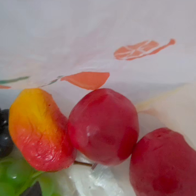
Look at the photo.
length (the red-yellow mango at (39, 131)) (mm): 75
